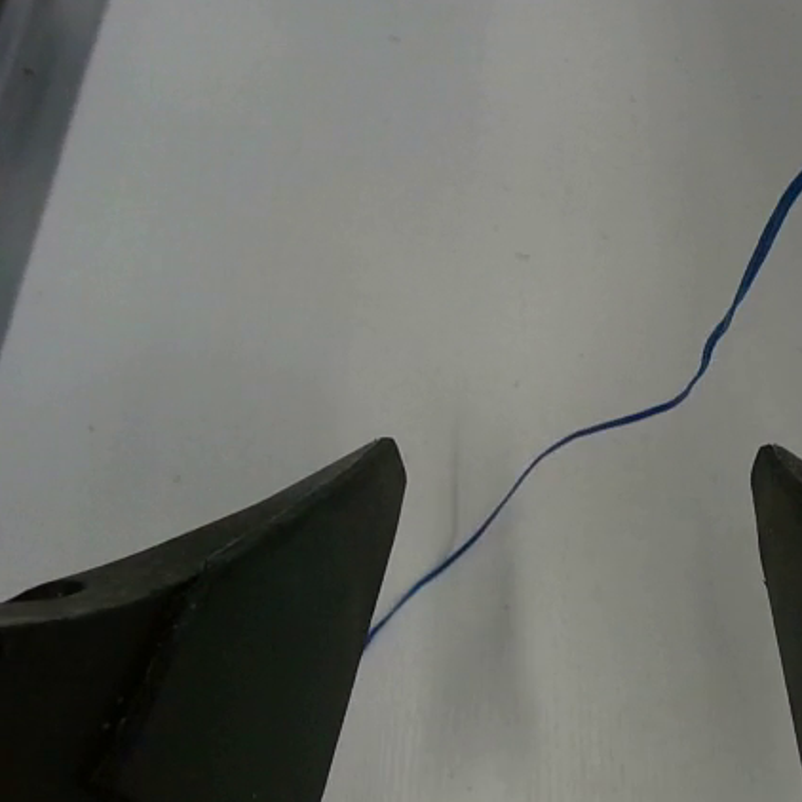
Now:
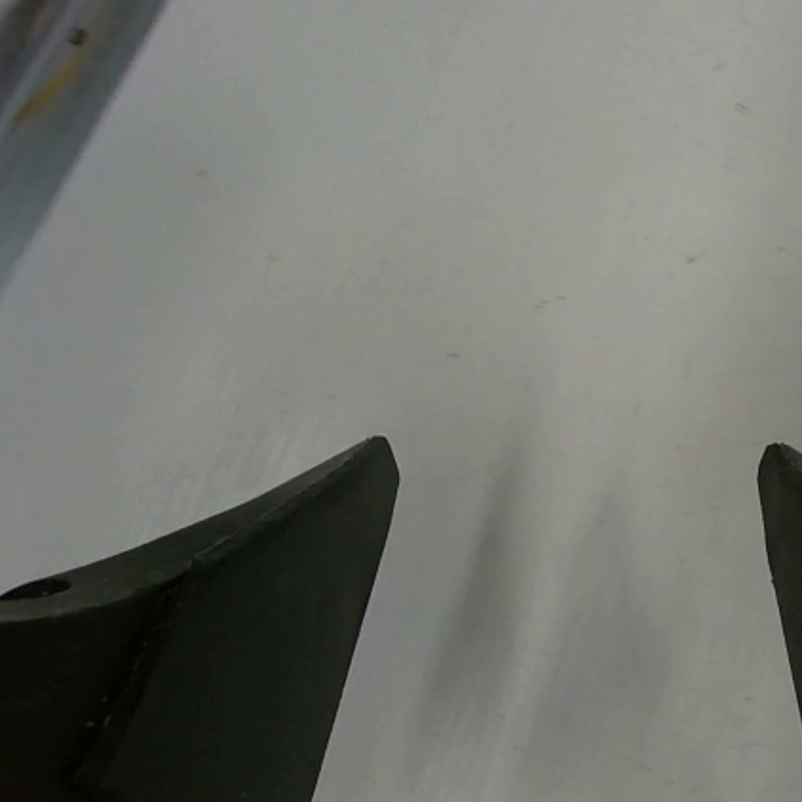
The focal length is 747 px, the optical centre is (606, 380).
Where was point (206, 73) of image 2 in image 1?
[71, 338]
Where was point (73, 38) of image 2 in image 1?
out of view
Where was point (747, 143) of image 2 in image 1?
[535, 280]
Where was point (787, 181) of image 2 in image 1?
[573, 302]
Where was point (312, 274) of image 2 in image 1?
[214, 480]
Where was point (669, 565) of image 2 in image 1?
[566, 621]
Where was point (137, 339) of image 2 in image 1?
hidden
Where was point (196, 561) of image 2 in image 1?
on the gripper
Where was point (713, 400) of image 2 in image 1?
[564, 485]
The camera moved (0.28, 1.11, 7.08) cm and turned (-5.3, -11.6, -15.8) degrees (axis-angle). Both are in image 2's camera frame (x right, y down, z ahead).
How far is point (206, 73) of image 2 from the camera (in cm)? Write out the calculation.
In image 1: (71, 338)
Lens distortion: too large to triangulate
Estimated depth ≈ 25.2 cm
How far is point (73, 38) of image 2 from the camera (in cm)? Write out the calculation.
In image 1: out of view, so can't triangulate
Estimated depth ≈ 25.1 cm
